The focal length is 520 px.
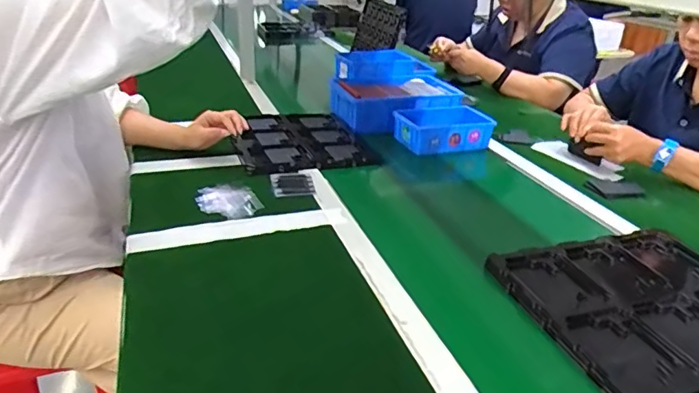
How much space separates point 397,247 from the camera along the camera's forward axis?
103.4 cm

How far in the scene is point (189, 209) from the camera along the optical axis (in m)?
1.009

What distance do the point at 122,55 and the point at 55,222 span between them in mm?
295

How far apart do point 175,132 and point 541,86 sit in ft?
3.554

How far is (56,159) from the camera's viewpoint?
86.5 centimetres

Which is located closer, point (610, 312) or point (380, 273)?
point (610, 312)

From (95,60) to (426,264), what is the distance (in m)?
0.660

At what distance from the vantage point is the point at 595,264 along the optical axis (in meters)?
0.759

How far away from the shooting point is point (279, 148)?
108.1 centimetres

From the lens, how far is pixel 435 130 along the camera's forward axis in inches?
44.49

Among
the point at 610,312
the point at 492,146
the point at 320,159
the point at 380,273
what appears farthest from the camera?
the point at 492,146

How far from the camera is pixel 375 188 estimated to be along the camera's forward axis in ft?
3.479

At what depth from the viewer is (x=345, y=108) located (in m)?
1.271

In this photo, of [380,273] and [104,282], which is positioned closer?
[380,273]

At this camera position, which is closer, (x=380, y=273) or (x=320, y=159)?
(x=380, y=273)

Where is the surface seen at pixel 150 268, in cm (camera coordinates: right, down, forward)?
(-26.7, 9.7, 70.2)

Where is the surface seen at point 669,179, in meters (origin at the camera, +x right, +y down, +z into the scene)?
(0.641, -0.034, 1.046)

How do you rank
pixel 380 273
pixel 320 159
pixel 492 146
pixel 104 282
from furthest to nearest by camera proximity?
pixel 492 146, pixel 320 159, pixel 104 282, pixel 380 273

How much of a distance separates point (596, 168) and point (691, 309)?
491 mm

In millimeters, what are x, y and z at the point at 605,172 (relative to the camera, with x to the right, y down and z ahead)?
(542, -52, 1108)

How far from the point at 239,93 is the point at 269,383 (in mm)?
833

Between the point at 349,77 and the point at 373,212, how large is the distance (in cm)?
49.6

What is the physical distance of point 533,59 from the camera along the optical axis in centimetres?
165.1
